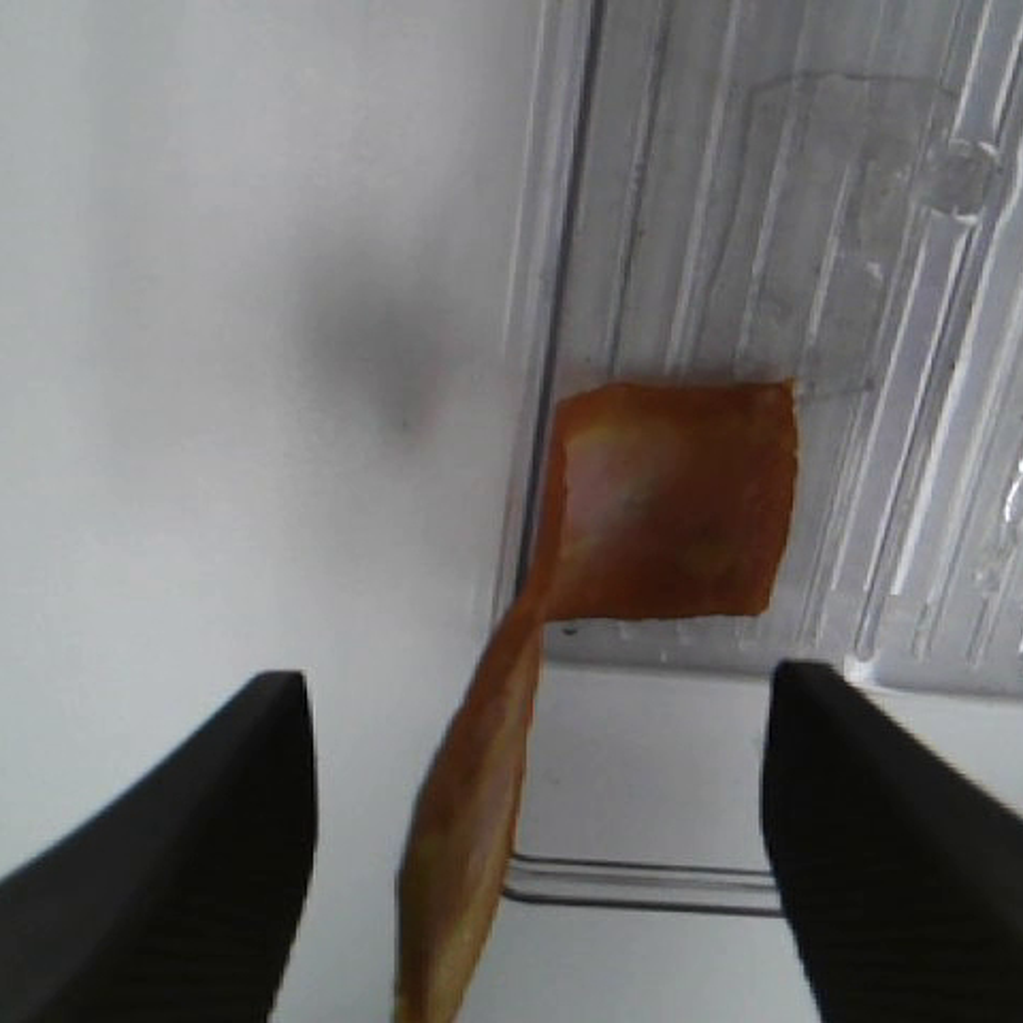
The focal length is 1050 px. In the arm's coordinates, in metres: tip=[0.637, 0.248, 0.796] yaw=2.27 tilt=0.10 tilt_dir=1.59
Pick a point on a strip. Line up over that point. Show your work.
Strip: at (668, 501)
Going straight down, the gripper lands at: (501, 491)
Offset right in the picture ≈ 0.028 m
Offset up in the picture ≈ 0.001 m
Picture right, in the arm's axes = (cos(yaw), sin(yaw)) = (cos(2.27), sin(2.27)) = (-0.644, 0.765)
Picture up, in the arm's axes = (-sin(yaw), cos(yaw)) = (-0.765, -0.644)
Move = offset right × picture right + offset up × picture up = 0.028 × (-0.644, 0.765) + 0.001 × (-0.765, -0.644) = (-0.019, 0.021) m
Target = tip + move = (0.637, 0.248) + (-0.019, 0.021) = (0.618, 0.269) m
Length of the move = √((-0.019)² + 0.021²) = 0.028 m
Already lined up (within 0.02 m)? 0.028 ≥ 0.02, so no
